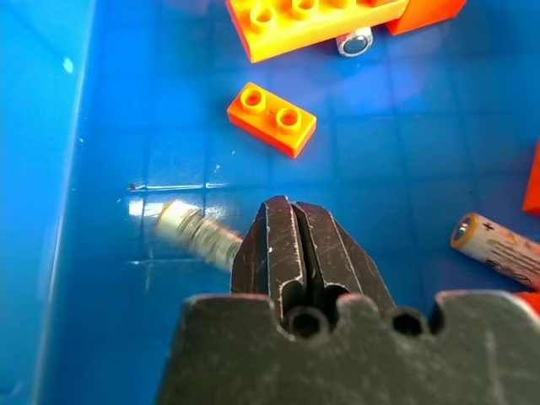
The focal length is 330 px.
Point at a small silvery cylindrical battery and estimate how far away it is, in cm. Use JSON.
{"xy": [512, 255], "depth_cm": 10.6}
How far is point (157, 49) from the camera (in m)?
0.15
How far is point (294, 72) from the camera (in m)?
0.14
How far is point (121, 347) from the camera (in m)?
0.12
